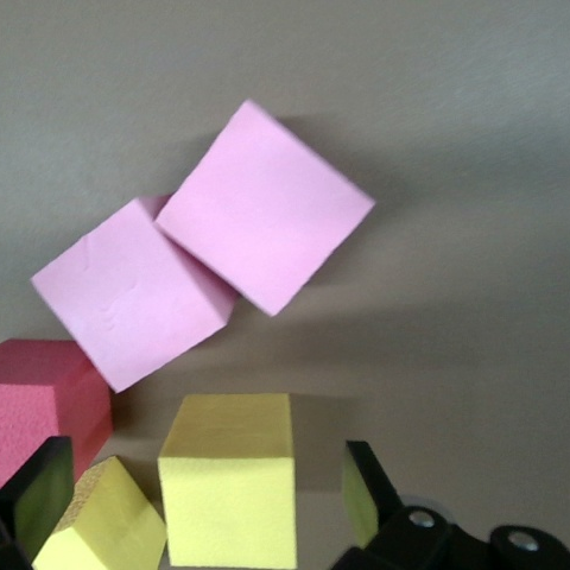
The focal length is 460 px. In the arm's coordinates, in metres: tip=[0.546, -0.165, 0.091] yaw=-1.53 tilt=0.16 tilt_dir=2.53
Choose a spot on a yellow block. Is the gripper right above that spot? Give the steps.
Yellow block: pixel (228, 475)
Going straight down, the gripper lands at: (236, 361)
Gap right in the picture ≈ 0.002 m
Gap up in the picture ≈ -0.029 m
Picture right, in the arm's axes = (cos(yaw), sin(yaw)) = (cos(-1.53), sin(-1.53)) = (0.041, -0.999)
Picture up, in the arm's axes = (-sin(yaw), cos(yaw)) = (0.999, 0.041)
Move = gap right · picture right + gap up · picture up = 0.002 · (0.041, -0.999) + (-0.029) · (0.999, 0.041) = (-0.029, -0.003) m
Target = tip + move = (0.546, -0.165) + (-0.029, -0.003) = (0.517, -0.168) m
Length of the move = √((-0.029)² + (-0.003)²) = 0.029 m
Lined up (within 0.02 m)? 0.029 ≥ 0.02, so no
